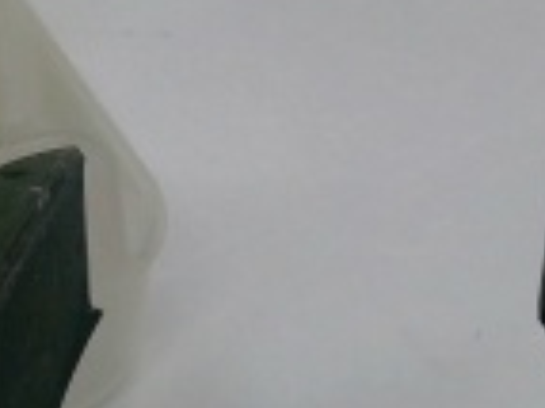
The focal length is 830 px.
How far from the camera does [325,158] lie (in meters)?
0.264

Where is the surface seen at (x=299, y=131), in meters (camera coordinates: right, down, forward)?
(0.008, -0.024, 0.271)

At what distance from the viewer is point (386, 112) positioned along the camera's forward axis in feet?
0.931

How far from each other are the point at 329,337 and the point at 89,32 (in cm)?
14.9

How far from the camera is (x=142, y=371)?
0.661ft

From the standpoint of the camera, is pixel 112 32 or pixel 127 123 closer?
pixel 127 123

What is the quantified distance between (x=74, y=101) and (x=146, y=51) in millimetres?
105

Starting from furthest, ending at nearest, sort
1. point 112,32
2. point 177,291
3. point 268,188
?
point 112,32, point 268,188, point 177,291

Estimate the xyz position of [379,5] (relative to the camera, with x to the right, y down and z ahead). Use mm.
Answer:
(42, -80, 331)

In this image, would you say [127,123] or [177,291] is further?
[127,123]

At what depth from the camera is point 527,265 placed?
242mm

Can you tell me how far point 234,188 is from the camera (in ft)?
0.815

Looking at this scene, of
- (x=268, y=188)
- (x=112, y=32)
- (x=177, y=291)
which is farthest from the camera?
(x=112, y=32)

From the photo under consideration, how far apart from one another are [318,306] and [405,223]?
0.141ft

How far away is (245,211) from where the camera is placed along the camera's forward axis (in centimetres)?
24.2

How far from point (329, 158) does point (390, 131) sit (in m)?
0.026

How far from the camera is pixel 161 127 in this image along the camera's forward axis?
0.263 m

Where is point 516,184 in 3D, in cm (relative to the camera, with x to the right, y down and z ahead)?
(7.7, -0.6, 26.5)

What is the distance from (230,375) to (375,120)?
0.369 ft

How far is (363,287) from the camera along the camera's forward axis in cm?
22.8

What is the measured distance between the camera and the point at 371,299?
226mm

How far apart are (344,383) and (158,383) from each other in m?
0.046
